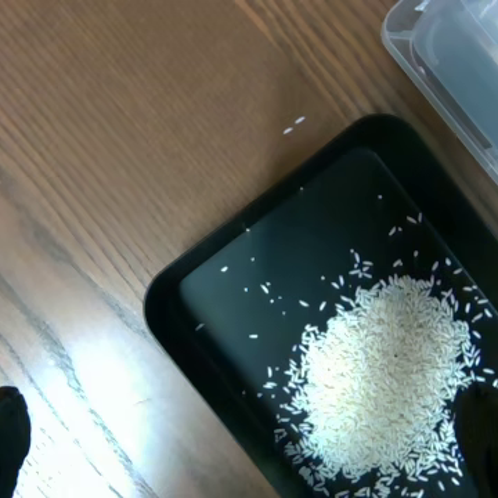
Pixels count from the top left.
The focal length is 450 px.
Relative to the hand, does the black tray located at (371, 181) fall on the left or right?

right

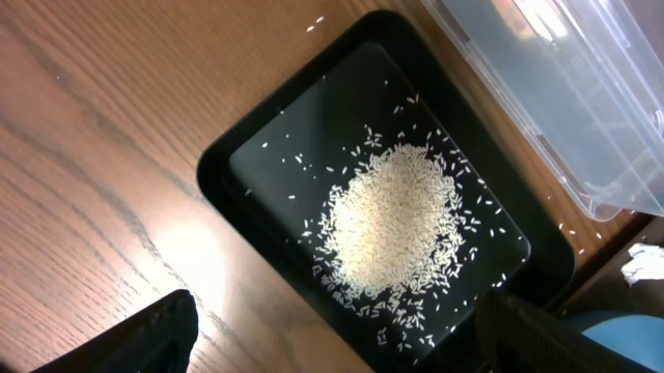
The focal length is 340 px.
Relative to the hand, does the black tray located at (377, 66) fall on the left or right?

right

